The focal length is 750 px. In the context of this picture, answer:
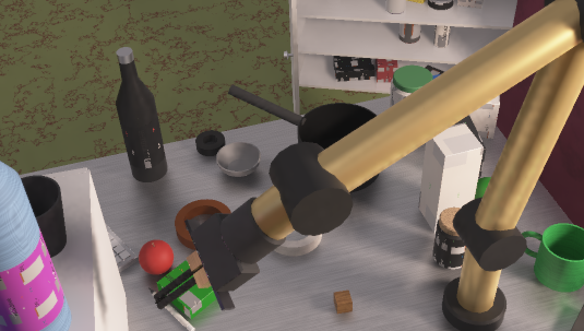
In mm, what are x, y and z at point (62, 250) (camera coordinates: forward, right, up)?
(998, -310, -116)

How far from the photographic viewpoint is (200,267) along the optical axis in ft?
3.192

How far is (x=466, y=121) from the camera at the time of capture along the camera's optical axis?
1.522 meters

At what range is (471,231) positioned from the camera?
1136 mm

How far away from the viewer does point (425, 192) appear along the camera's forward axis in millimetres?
1409

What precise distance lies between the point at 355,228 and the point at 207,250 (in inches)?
20.87

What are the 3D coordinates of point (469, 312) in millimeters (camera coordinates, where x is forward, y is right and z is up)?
(1245, 285, -237)

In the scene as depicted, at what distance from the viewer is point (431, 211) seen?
1.400 m

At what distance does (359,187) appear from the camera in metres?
1.493

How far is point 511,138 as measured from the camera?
1.037 metres

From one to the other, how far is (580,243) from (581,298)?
94 millimetres

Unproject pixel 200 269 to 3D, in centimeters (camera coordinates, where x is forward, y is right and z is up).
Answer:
(96.5, -11.8, -13.4)

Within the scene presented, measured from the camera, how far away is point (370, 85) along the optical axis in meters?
2.776

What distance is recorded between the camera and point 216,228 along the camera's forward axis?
0.942 m
